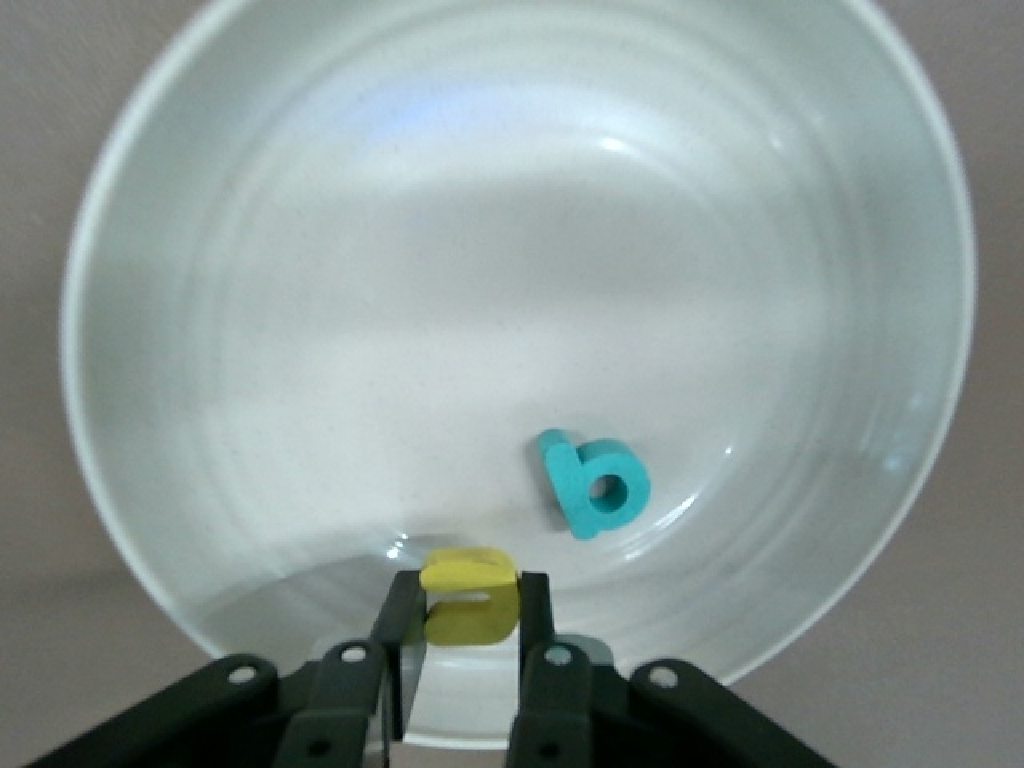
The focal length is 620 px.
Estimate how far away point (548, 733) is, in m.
0.090
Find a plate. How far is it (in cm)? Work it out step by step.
Location: (480, 240)
Edge pixels: (61, 342), (970, 342)
Apparent size = 970 - 61 = 909 px
Real size ≈ 19.5 cm
Distance from the camera = focal length × real size / apparent size = 620 × 19.5 / 909 = 13.3 cm
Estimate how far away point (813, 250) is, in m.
0.150
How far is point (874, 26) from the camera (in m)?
0.117
